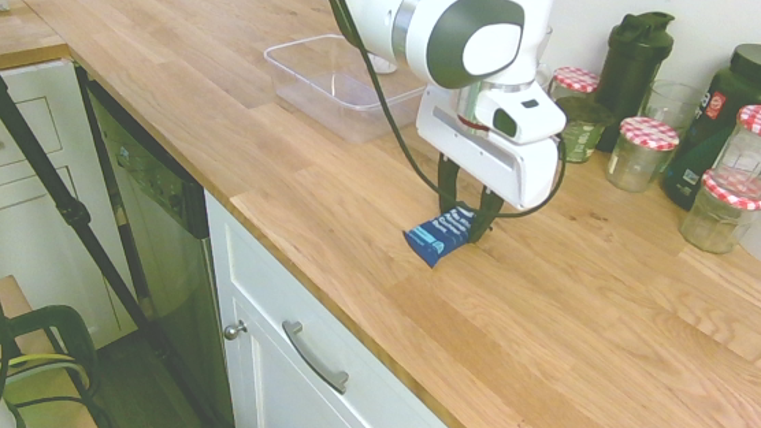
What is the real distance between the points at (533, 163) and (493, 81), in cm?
9.2
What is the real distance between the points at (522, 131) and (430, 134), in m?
0.168
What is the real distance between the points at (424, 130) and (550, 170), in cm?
18.1
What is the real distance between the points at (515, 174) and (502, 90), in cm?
8.8
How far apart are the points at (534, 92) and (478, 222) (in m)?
0.170
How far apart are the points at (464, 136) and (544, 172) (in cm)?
10.7
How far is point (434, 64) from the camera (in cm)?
45.5
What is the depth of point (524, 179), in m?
0.545
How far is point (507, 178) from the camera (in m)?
0.573
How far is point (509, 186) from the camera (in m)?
0.572
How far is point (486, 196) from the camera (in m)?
0.620
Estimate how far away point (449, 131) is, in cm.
63.5
